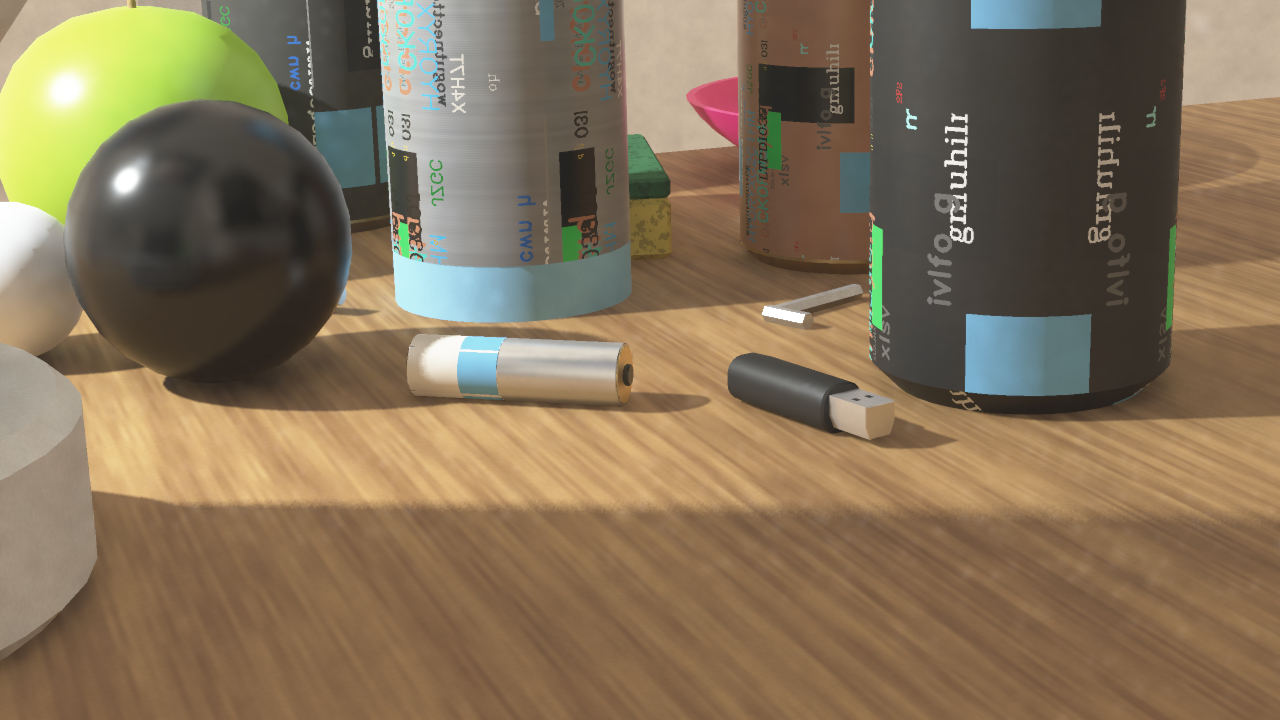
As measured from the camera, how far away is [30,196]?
1.868ft

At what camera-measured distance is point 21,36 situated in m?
3.813

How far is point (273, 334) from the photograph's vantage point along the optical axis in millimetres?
464

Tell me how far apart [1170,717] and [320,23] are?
408 mm

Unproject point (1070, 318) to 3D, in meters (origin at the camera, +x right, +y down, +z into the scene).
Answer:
(0.091, -0.009, 0.431)

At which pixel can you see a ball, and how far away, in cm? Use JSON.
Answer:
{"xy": [208, 240], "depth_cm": 44.8}

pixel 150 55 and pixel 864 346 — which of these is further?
pixel 150 55

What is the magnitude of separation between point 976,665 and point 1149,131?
0.157m

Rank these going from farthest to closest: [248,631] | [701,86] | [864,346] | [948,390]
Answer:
[701,86]
[864,346]
[948,390]
[248,631]

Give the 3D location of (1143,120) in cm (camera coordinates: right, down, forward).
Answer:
(10.6, -5.0, 42.6)

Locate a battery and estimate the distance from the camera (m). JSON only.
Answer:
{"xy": [520, 369], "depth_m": 0.455}

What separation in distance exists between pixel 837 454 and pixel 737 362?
0.044 metres

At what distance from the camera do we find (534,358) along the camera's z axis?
1.491 ft

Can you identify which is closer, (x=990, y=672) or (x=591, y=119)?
(x=990, y=672)

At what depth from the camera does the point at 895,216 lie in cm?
44.3

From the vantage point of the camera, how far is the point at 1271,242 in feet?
1.979

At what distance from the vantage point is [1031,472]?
405 mm

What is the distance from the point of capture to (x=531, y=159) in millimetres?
524

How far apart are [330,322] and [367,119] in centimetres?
12.3
